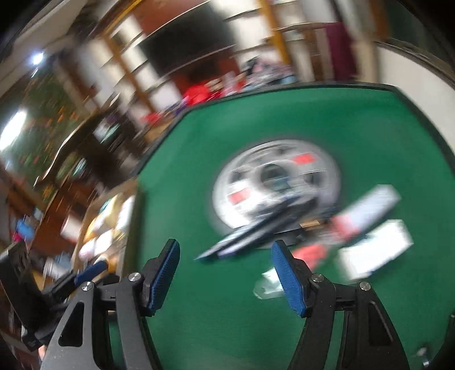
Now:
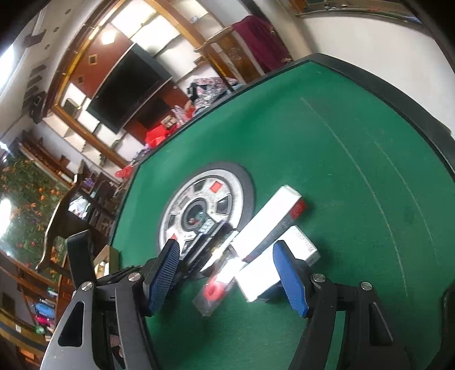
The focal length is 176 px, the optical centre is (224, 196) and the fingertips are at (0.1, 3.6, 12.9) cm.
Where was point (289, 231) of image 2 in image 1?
[392, 222]
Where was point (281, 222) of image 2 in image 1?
[384, 212]
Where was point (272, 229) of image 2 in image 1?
[376, 216]
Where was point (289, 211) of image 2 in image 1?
[392, 206]
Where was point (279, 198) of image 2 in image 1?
[384, 191]
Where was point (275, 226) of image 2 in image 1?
[379, 214]
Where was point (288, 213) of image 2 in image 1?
[390, 207]
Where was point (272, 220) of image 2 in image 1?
[377, 208]
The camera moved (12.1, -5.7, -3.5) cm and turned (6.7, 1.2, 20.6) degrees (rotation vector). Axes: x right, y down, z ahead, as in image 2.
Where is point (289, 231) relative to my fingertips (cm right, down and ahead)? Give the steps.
In image 1: (392, 222)
Lens distortion: too large to triangulate
Depth by eye: about 16.0 cm
Right of the camera: about 6.3 cm
Down from the camera: about 3.3 cm
Offset = (right, down, depth) - fingertips = (6.3, 3.3, 16.0) - (0.1, 3.6, 12.9) = (6.2, -0.3, 3.1) cm
Between the fingers? no
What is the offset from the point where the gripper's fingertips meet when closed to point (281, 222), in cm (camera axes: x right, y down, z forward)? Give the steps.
In image 1: (384, 212)
Lens distortion: too large to triangulate
Depth by eye: about 18.3 cm
Right of the camera: about 6.2 cm
Down from the camera: about 2.8 cm
Offset = (right, down, depth) - fingertips = (6.2, 2.8, 18.3) - (0.1, 3.6, 12.9) = (6.1, -0.8, 5.4) cm
Between the fingers? no
